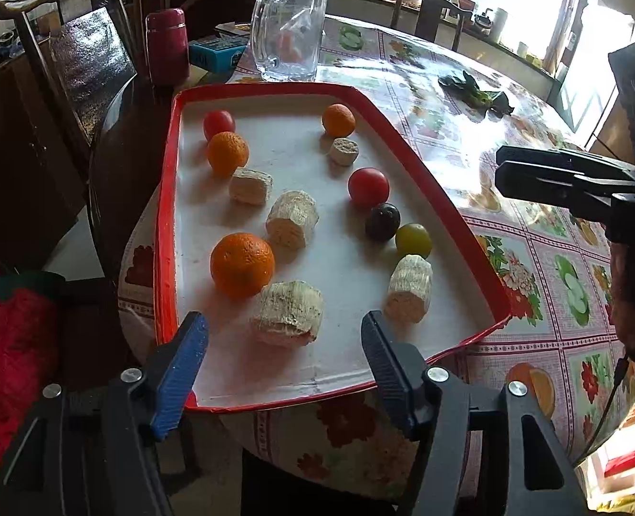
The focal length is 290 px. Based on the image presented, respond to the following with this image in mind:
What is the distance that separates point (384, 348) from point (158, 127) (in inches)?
14.18

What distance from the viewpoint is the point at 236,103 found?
277mm

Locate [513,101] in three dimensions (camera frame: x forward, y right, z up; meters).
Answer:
(0.501, 0.475, 0.349)

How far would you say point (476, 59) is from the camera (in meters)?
1.286

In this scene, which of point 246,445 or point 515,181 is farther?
point 246,445

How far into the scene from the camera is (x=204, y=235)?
188 mm

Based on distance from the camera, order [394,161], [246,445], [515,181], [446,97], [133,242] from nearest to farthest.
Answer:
1. [515,181]
2. [246,445]
3. [133,242]
4. [394,161]
5. [446,97]

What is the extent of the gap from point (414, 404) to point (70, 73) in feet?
2.365

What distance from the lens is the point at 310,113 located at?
299 mm

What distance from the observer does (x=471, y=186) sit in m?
0.283

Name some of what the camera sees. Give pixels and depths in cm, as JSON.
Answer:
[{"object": "flowered table", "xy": [533, 261], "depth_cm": 23.7}]

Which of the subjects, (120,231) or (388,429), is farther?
(120,231)

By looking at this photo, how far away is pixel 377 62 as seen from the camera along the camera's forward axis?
1.452 feet

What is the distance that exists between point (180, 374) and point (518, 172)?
175 mm

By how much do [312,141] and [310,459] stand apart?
263 mm

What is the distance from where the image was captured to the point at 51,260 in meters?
0.826

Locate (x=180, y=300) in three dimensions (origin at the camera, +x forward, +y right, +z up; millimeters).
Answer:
(156, -79, -26)

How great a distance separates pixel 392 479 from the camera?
0.433 ft
